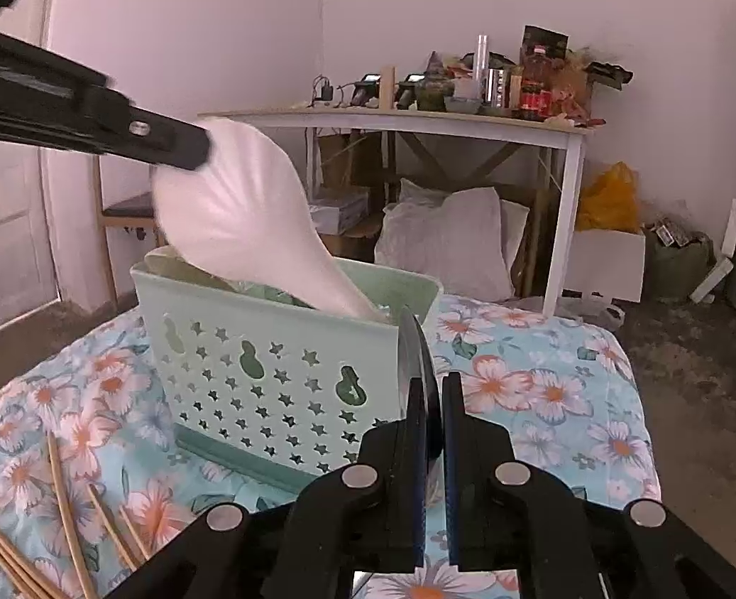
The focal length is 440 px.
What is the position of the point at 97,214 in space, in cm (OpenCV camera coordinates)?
(-103.1, -30.3, 139.8)

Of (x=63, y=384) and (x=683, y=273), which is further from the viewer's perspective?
(x=683, y=273)

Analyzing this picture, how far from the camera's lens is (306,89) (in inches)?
96.42

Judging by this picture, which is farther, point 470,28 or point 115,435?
point 470,28

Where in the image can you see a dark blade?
(416, 362)

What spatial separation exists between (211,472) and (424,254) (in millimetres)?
1345

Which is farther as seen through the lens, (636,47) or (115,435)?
(636,47)

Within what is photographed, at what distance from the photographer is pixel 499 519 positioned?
0.069m

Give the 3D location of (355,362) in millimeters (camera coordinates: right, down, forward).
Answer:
(-6, 30, 208)

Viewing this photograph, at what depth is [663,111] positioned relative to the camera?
1619 millimetres

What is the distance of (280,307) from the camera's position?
0.684 feet

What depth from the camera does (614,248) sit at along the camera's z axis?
1.581m

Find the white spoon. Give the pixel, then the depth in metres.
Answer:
[252, 224], 0.179 metres

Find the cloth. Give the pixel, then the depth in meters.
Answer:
[550,384], 0.348 meters

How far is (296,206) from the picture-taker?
0.187 m

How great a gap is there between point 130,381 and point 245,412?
0.486ft

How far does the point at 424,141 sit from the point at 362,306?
6.803ft

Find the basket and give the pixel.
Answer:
(266, 355)

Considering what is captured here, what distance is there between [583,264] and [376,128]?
1.075m

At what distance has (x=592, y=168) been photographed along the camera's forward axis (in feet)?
6.183

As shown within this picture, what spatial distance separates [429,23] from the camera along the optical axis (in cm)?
203.8
